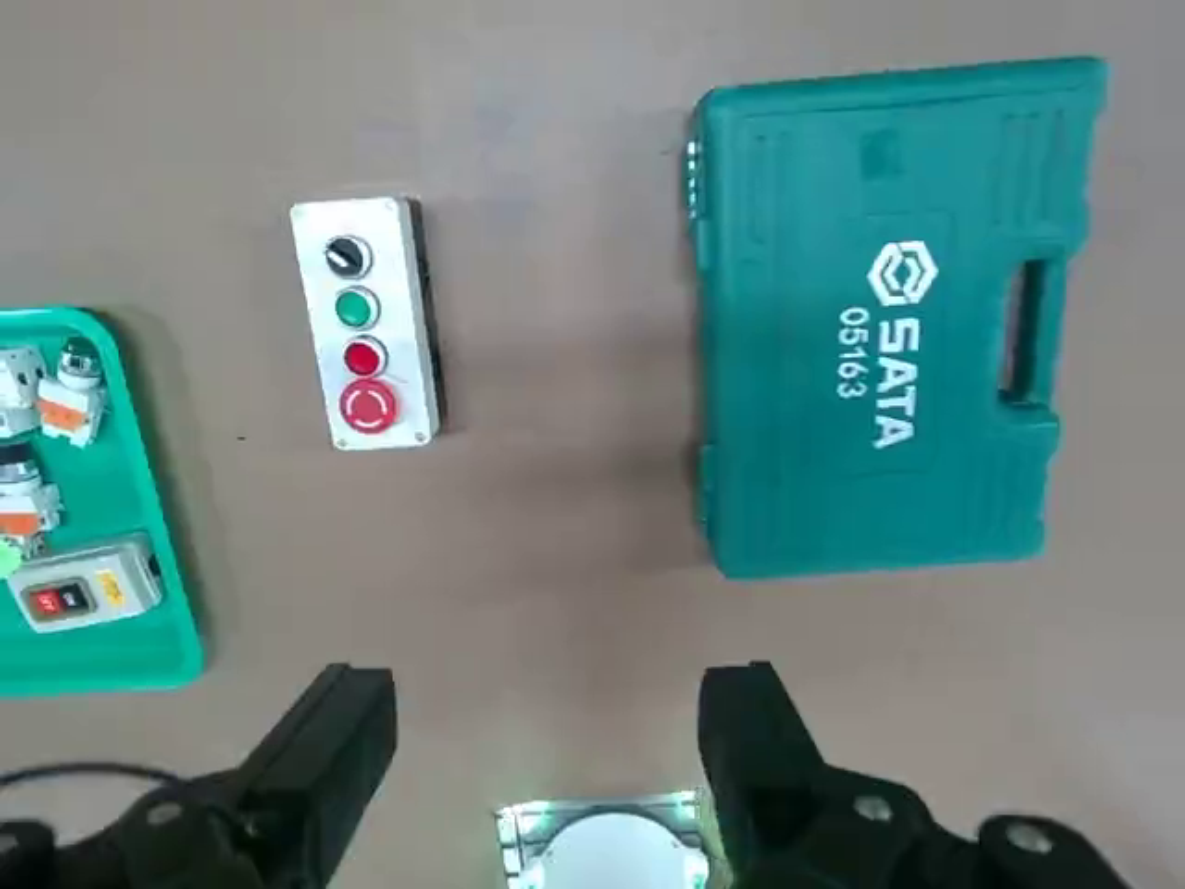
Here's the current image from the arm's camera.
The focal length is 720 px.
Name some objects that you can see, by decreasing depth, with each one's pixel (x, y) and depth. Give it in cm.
green plastic tray: [108, 488], 59.4 cm
grey power switch box: [115, 580], 56.8 cm
green plastic tool case: [882, 260], 46.8 cm

